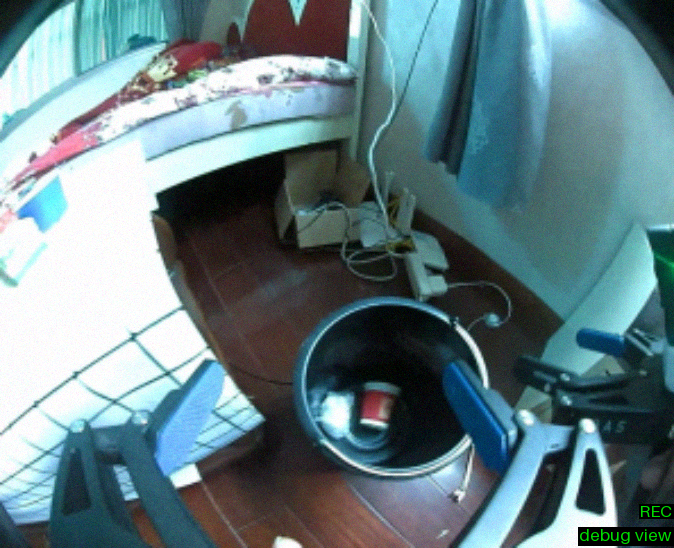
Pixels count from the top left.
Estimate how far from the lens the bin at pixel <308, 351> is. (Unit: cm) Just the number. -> 29.8
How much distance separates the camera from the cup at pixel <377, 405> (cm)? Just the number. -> 42.2
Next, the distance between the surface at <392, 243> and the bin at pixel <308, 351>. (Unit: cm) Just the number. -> 55.2
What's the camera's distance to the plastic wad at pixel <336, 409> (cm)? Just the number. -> 42.3
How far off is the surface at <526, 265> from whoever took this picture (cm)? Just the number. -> 60.9
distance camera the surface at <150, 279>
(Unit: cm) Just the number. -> 10.6
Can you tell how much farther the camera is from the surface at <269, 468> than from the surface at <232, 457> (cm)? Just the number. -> 5.5
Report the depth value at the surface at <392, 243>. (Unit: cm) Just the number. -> 77.7
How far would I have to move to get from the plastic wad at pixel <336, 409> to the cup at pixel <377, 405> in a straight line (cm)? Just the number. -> 7.3
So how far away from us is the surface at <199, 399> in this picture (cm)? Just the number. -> 8.3
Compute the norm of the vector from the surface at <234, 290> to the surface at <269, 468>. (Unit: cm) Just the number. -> 46.0
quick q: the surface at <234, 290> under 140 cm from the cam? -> yes
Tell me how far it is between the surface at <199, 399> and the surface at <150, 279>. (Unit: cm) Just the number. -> 6.5
